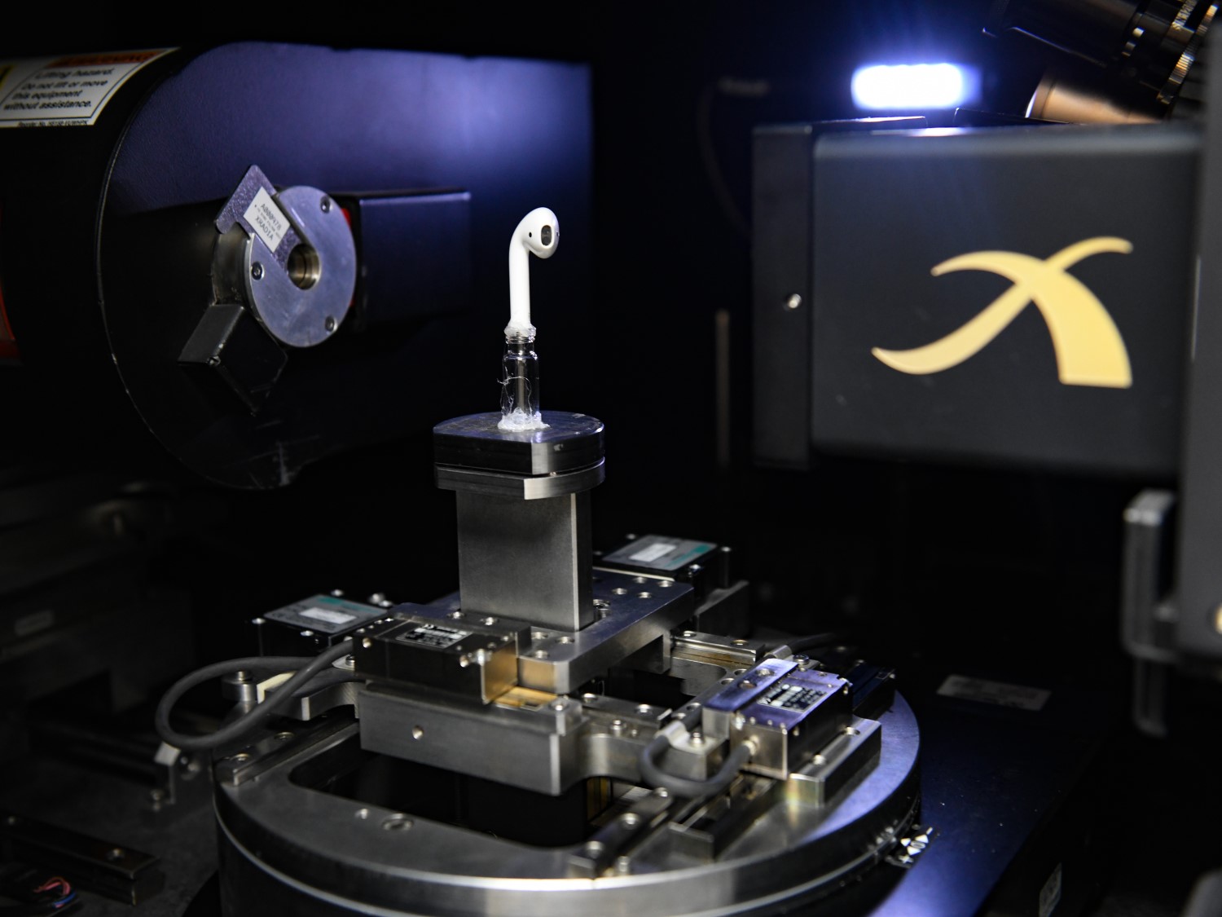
- Which of the white sticker label at <995, 692> and point <587, 640> is at the front, depth-wise?
- point <587, 640>
- If you measured from the camera, would point <907, 24> or the round metal flange at <305, 271> be closer?
- the round metal flange at <305, 271>
- For my depth test, please say which of point <661, 2> and point <476, 645> is the farther object.
- point <661, 2>
- Please report the distance between the lens and the white wireless earbud.
- 24.2 inches
- Find the distance between point <587, 640> and point <661, 2>.
- 14.4 inches
- Between the white sticker label at <995, 692> and the round metal flange at <305, 271>, how far is it?
- 10.6 inches
